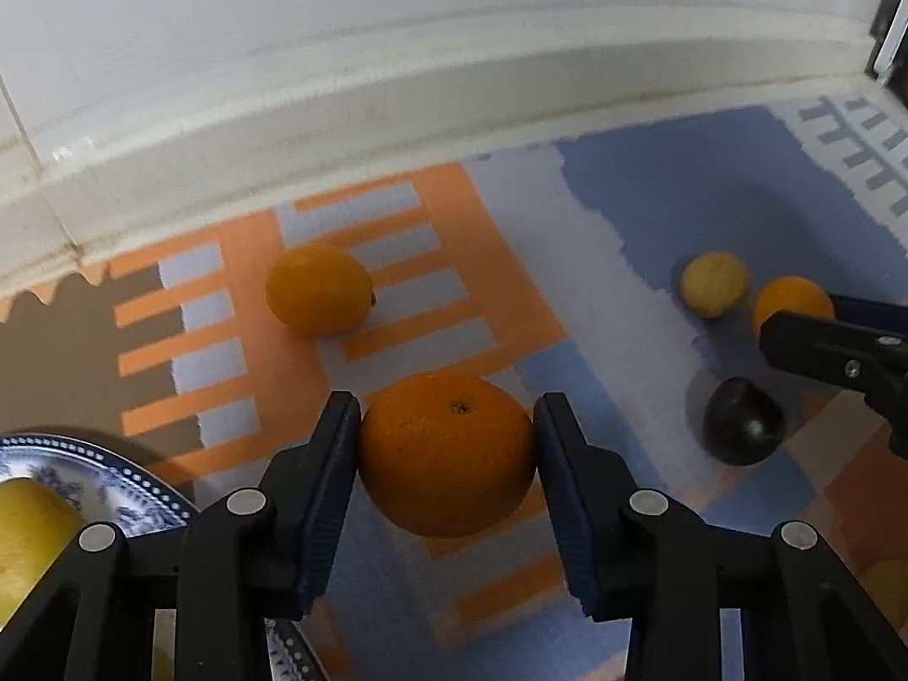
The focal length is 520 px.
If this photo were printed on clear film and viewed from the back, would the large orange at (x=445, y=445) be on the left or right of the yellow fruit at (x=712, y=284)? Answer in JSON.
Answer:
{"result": "right"}
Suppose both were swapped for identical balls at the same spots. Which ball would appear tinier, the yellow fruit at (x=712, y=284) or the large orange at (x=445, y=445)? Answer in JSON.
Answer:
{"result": "the yellow fruit"}
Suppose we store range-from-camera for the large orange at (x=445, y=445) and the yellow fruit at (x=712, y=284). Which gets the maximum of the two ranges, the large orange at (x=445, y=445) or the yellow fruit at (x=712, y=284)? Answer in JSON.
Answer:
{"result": "the yellow fruit"}
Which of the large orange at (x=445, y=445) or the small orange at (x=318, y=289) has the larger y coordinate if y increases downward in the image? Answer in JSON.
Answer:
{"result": "the large orange"}
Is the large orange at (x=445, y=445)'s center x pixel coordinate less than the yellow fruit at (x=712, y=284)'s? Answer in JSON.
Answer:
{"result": "yes"}
